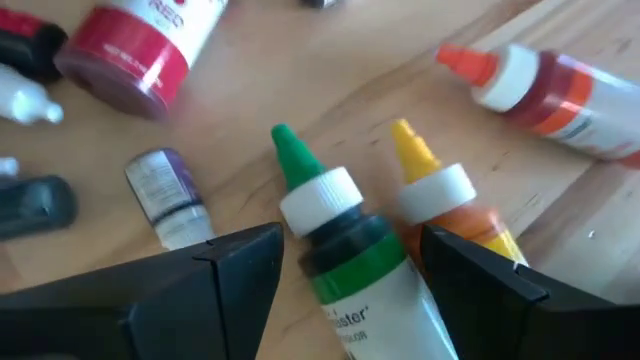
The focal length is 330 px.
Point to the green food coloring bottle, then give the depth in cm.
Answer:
(350, 254), 9.5 cm

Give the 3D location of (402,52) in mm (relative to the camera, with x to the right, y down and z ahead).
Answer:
(38, -63, 159)

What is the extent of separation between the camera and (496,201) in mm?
149

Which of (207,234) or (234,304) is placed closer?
(234,304)

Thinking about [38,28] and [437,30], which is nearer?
[38,28]

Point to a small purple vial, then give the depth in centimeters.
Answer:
[165,190], 10.4 centimeters

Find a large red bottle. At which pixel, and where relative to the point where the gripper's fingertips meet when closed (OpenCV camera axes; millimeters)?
(141, 45), offset (-70, -62, -6)

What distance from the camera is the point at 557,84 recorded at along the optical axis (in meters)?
0.132

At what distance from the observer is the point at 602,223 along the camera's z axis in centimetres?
15.7

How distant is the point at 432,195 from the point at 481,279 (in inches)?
1.65

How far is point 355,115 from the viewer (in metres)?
0.146

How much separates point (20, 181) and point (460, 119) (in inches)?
6.91

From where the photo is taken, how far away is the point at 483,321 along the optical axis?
0.071 meters

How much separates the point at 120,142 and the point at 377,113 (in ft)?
0.351

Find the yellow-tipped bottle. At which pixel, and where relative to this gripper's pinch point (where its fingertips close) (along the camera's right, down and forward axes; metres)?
(455, 211), offset (0.034, -0.008, 0.001)

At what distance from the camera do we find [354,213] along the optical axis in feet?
0.333

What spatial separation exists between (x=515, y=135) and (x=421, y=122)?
5.1 centimetres

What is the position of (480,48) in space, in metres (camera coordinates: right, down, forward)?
(0.082, -0.069, 0.170)

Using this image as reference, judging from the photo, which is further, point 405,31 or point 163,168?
point 405,31

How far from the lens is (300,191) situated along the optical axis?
0.334 feet

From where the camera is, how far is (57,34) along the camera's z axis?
0.120m
